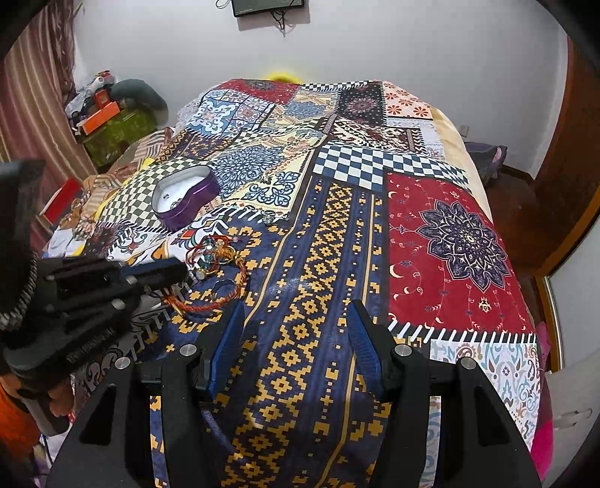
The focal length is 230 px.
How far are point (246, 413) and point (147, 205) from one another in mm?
351

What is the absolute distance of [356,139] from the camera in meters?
0.36

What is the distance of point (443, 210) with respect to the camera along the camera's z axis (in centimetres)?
21.2

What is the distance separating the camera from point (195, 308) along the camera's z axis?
0.15m

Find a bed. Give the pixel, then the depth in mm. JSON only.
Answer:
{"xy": [446, 240], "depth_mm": 184}

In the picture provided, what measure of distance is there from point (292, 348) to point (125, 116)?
1757 millimetres

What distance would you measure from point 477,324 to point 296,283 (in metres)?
0.14

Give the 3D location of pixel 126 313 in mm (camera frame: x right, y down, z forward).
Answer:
(-88, 35, 97)

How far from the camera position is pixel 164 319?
144 millimetres

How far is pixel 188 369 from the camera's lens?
6.7 centimetres

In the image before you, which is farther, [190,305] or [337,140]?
[337,140]

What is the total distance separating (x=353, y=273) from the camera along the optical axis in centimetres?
17.0

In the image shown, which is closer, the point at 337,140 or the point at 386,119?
the point at 337,140

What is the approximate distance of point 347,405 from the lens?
3.79 inches

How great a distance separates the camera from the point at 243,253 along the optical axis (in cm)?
18.6

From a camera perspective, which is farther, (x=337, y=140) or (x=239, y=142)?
(x=239, y=142)

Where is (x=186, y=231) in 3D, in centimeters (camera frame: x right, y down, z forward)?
(-10.6, -1.6, 21.3)

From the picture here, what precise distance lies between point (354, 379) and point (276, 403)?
0.149 ft
